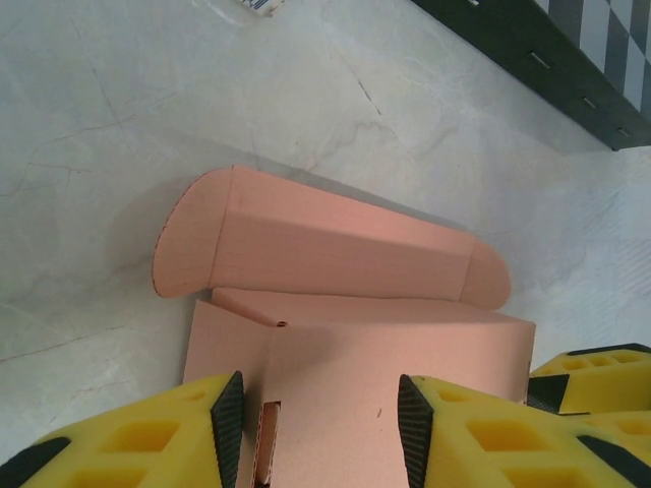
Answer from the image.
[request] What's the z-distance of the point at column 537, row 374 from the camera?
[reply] 18.9 cm
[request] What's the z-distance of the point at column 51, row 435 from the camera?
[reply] 6.3 cm
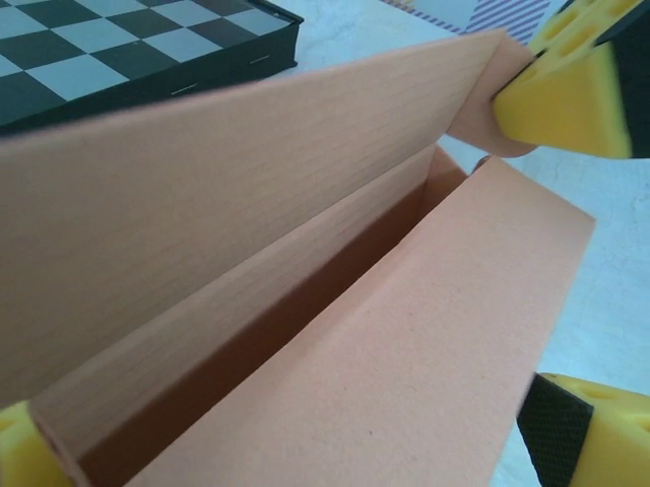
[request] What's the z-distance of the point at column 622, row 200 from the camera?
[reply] 32.9 cm
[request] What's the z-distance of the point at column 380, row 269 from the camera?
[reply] 9.3 cm
